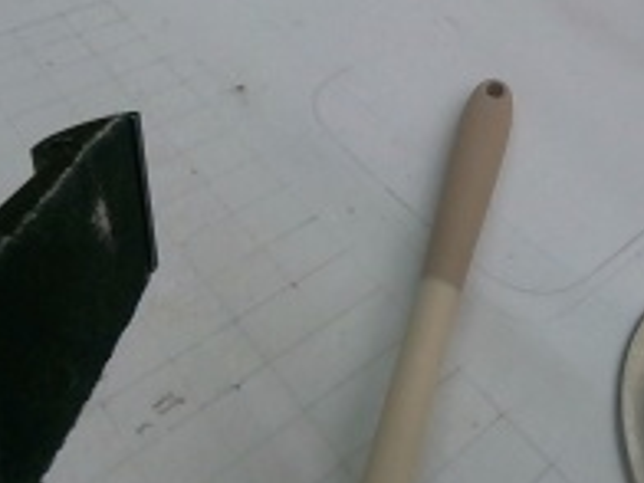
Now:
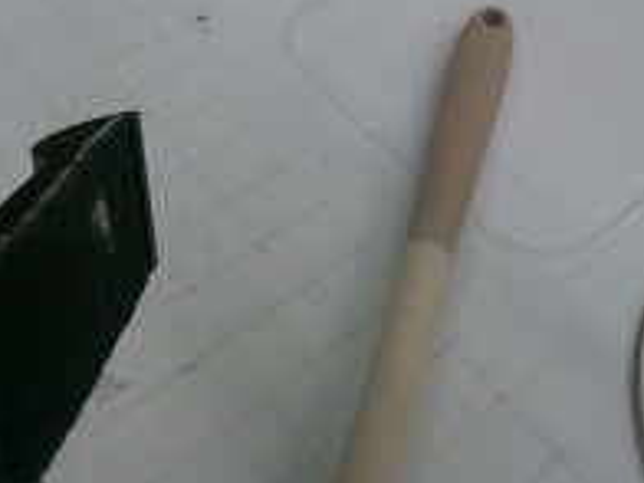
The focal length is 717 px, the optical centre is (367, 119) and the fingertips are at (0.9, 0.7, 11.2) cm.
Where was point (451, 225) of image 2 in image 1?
[459, 266]
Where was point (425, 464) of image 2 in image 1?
[437, 470]
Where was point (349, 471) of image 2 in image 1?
[374, 472]
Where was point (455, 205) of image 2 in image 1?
[462, 249]
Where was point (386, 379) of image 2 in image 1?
[404, 395]
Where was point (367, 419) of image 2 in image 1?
[389, 427]
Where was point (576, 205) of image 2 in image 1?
[568, 252]
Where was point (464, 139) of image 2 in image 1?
[470, 194]
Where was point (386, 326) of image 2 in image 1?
[403, 352]
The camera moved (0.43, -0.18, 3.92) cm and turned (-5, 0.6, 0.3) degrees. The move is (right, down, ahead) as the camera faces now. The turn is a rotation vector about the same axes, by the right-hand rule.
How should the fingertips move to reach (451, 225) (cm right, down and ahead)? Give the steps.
In image 1: (459, 266)
Lens distortion: small, but the parallax is too slight for a reliable depth
Depth by eye ≈ 20.6 cm
Right of the camera = (x - centre x) * depth / focal length = (451 - 367) * 20.6 / 717 = 2.4 cm
Down from the camera = (y - centre y) * depth / focal length = (225 - 119) * 20.6 / 717 = 3.0 cm
Offset = (right, down, depth) - fingertips = (2.4, 3.0, 20.6) - (0.9, 0.7, 11.2) = (1.5, 2.3, 9.4) cm
Between the fingers? no
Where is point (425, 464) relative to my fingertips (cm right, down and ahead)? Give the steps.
In image 1: (437, 470)
Lens distortion: small
With the camera's turn undone = (437, 470) rotated by (5, -0.6, -0.3) degrees = (429, 395)
Parallax in y = 395 - 464 = -69 px
Pixels from centre = 395 - 119 = 276 px
Depth = (focal length * move down - pixels from centre * move ahead) / parallax = (717 * (-0.18) - 276 * 3.92) / (-69) = (-129.06 - 1081.92) / (-69) = -1210.98 / (-69) = 17.6 cm
Right of the camera = (x - centre x) * depth / focal length = (425 - 367) * 17.6 / 717 = 1.4 cm
Down from the camera = (y - centre y) * depth / focal length = (464 - 119) * 17.6 / 717 = 8.5 cm
Offset = (right, down, depth) - fingertips = (1.4, 8.5, 17.6) - (0.9, 0.7, 11.2) = (0.5, 7.8, 6.4) cm
Between the fingers? no
